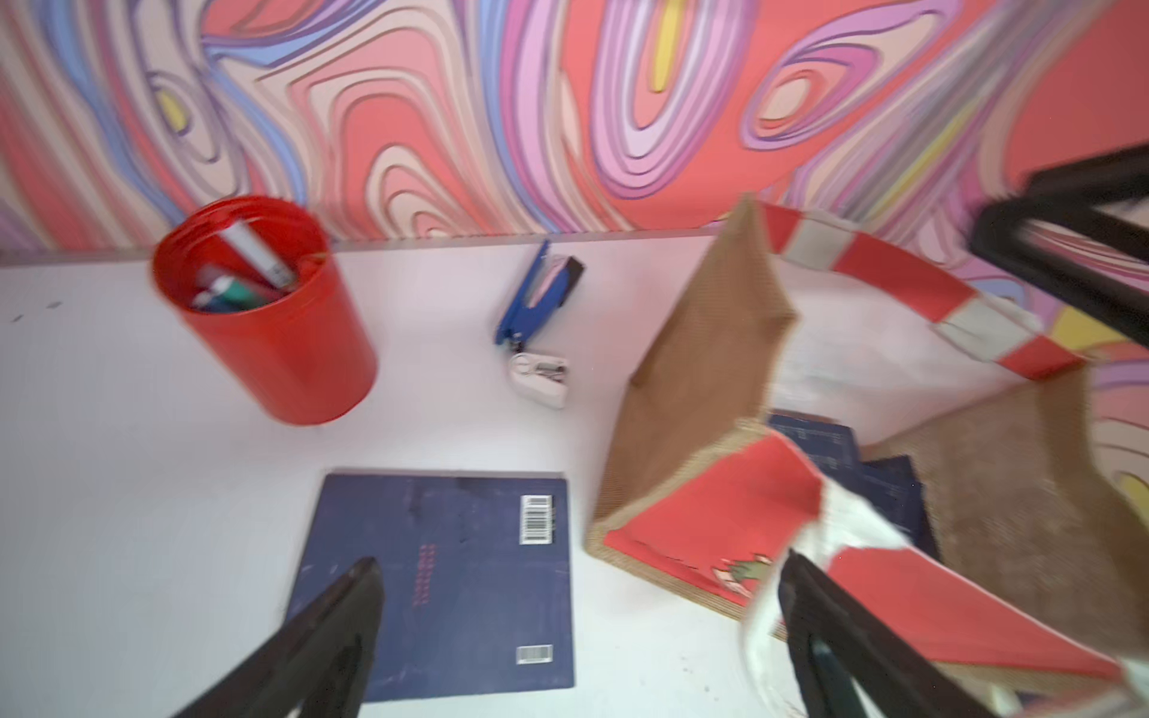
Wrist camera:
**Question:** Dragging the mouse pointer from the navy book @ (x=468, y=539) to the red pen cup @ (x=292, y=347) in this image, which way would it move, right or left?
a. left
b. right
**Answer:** a.

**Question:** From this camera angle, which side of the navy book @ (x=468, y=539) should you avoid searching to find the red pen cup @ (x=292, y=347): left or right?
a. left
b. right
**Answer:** b.

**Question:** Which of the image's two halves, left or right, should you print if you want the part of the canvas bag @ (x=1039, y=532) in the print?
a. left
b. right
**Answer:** b.

